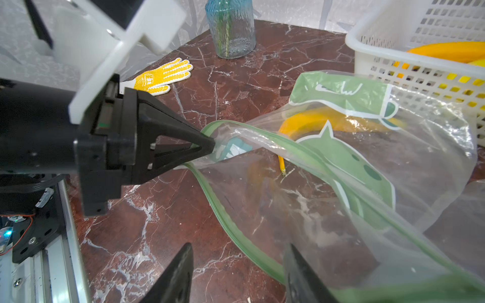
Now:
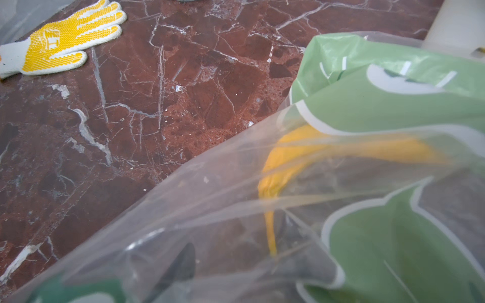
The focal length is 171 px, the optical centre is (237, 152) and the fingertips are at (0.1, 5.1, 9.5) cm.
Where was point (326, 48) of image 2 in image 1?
[307, 78]
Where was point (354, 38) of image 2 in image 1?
[320, 73]
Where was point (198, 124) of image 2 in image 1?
[239, 119]
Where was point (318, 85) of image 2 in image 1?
[303, 95]
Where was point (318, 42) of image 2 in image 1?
[303, 75]
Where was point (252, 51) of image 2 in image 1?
[269, 83]
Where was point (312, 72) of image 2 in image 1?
[300, 89]
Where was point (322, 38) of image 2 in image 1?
[305, 74]
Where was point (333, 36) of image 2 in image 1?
[310, 72]
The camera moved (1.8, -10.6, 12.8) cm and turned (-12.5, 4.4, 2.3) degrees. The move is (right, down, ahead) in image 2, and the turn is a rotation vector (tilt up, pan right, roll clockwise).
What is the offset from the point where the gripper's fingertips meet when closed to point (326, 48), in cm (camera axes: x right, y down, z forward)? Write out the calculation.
Match in image 1: (307, 78)
Lens distortion: small
Corrected for the turn = (307, 78) rotated by (12.5, -4.4, -2.3) degrees = (296, 28)
Disparity in x = 296 - 326 = -30 px
Pixels from centre = 296 - 237 = 59 px
Depth = (focal length · move right - pixels from centre · move ahead) / disparity = (171 · 1.8 - 59 · 12.8) / (-30) = (307.8 - 755.2) / (-30) = -447.4 / (-30) = 14.9 cm
Right of the camera ≈ 7.9 cm
Down from the camera ≈ -8.5 cm
From the fingertips = (right, down, depth) - fingertips = (7.9, -8.5, 14.9) - (0.1, 5.1, 9.5) = (7.8, -13.6, 5.4) cm
Between the fingers? no
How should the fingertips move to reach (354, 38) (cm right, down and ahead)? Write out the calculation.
Match in image 1: (320, 73)
Lens distortion: small
Corrected for the turn = (320, 73) rotated by (12.5, -4.4, -2.3) degrees = (310, 22)
Disparity in x = 310 - 354 = -44 px
Pixels from centre = 310 - 237 = 73 px
Depth = (focal length · move right - pixels from centre · move ahead) / disparity = (171 · 1.8 - 73 · 12.8) / (-44) = (307.8 - 934.4) / (-44) = -626.6 / (-44) = 14.2 cm
Right of the camera ≈ 9.8 cm
Down from the camera ≈ -8.9 cm
From the fingertips = (right, down, depth) - fingertips = (9.8, -8.9, 14.2) - (0.1, 5.1, 9.5) = (9.7, -14.0, 4.7) cm
Between the fingers? no
